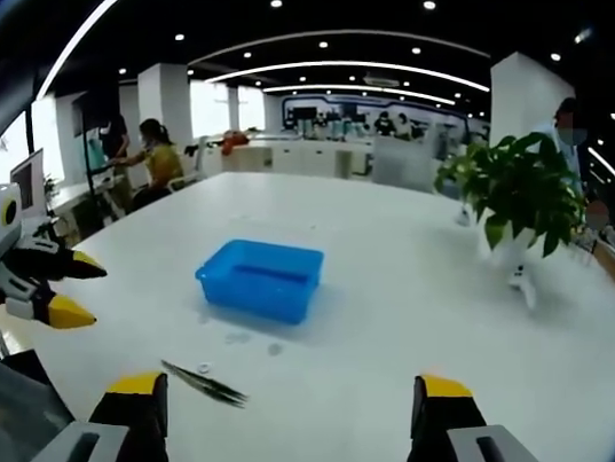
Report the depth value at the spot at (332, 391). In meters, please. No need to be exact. 0.22 m
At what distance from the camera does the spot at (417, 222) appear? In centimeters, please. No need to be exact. 66 cm
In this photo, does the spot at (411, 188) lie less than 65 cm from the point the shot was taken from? no
